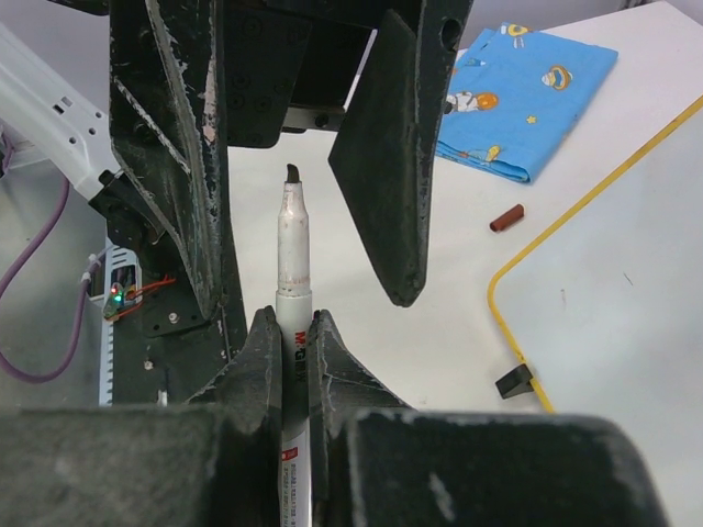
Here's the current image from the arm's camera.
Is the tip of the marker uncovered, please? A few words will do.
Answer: Yes, it's uncovered.
What depth does the camera see the white marker seen at <293, 242> at?
Answer: 12.2 centimeters
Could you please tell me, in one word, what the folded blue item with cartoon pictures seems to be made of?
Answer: Fabric
Is the gap between the camera and the spot at pixel <534, 283> smaller than 19 centimeters?
Answer: No
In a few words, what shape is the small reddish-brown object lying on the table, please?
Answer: A small cylinder
